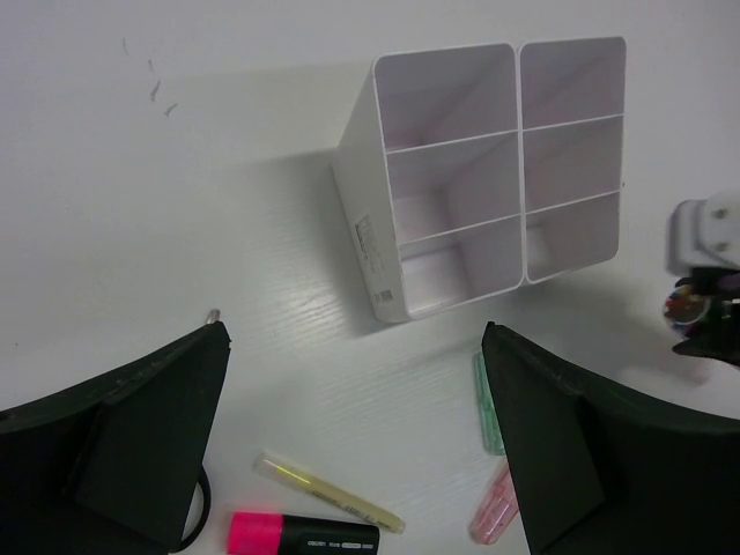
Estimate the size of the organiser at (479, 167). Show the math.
Actual size ~ 21.1 cm
Opposite edges: (340, 193), (621, 165)
Apparent size = sqrt((621 - 340)**2 + (193 - 165)**2) = 282 px
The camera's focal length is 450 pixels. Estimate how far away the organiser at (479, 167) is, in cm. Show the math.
Depth = focal length * actual size / apparent size = 450 * 21.1 / 282 = 33.7 cm
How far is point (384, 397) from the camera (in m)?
0.351
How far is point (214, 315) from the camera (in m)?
0.322
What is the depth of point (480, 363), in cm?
37.9
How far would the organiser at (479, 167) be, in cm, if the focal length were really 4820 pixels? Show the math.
Depth = focal length * actual size / apparent size = 4820 * 21.1 / 282 = 360.6 cm
